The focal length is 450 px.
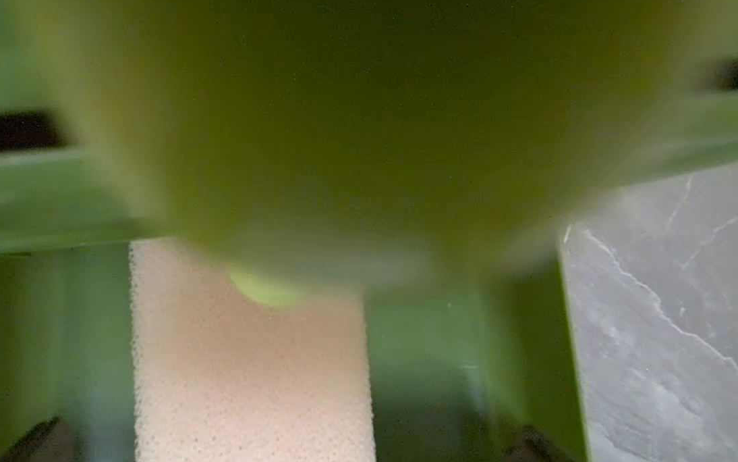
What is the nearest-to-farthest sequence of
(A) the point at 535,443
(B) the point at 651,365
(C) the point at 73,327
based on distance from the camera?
(A) the point at 535,443 → (C) the point at 73,327 → (B) the point at 651,365

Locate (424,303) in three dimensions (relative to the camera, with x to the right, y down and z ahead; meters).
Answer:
(0.022, 0.029, 0.211)

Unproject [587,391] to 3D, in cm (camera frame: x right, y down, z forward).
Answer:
(9.1, 6.4, 22.7)

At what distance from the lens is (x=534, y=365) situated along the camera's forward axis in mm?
188

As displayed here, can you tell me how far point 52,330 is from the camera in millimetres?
160

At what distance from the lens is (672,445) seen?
0.764 ft

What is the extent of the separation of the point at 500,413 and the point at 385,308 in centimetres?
5.9

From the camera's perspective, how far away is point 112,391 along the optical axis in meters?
0.17

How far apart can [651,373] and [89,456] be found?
0.24 m

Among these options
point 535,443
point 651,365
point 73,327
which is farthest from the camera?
point 651,365

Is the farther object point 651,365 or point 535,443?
point 651,365

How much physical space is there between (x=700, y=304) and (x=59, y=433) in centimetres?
26.2

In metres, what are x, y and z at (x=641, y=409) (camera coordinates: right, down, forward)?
(0.113, 0.071, 0.232)

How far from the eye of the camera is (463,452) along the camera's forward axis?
208mm

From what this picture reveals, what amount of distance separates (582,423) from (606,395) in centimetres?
6.9

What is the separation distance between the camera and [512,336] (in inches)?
7.83

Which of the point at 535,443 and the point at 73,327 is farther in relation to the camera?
the point at 73,327

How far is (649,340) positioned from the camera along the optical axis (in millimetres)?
236

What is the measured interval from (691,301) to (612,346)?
1.71 inches

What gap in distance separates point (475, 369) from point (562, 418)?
0.140ft

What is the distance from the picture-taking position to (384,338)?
0.677 ft

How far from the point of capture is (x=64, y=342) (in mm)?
164
